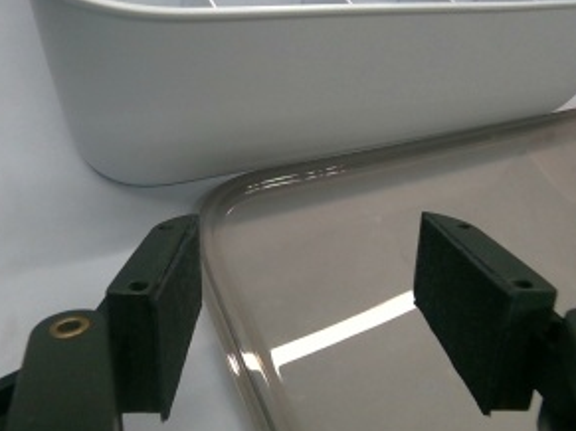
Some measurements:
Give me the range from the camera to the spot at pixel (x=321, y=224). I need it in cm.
The spot at pixel (x=321, y=224) has a depth from the camera of 18 cm.

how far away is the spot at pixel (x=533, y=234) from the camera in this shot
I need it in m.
The depth of the spot at pixel (x=533, y=234) is 0.21 m.

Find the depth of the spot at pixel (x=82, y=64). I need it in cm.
The spot at pixel (x=82, y=64) is at a depth of 12 cm.

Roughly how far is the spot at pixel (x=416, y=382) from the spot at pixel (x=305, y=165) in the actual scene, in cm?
From the spot at pixel (x=416, y=382) to the spot at pixel (x=305, y=165) it is 10 cm.

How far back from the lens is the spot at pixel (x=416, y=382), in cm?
The z-distance from the camera to the spot at pixel (x=416, y=382) is 15 cm.

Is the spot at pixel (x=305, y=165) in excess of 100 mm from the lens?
Yes

